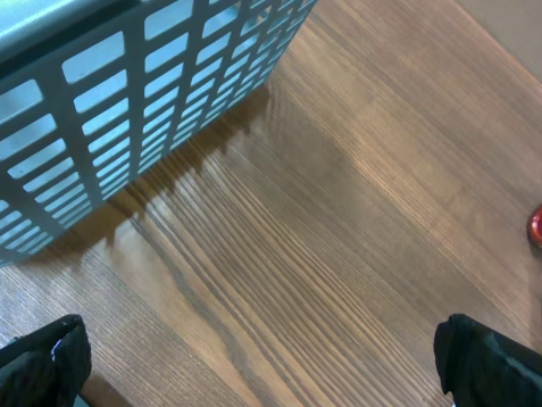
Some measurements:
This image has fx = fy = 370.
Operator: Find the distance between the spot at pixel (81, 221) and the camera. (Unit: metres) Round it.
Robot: 0.34 m
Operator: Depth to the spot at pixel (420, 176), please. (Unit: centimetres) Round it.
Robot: 46 cm
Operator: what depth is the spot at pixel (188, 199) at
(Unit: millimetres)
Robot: 370 mm
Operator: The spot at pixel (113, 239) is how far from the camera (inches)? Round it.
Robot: 13 in
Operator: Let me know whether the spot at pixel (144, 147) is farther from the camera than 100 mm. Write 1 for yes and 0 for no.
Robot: 1
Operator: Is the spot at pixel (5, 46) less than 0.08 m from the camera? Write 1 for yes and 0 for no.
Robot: 0
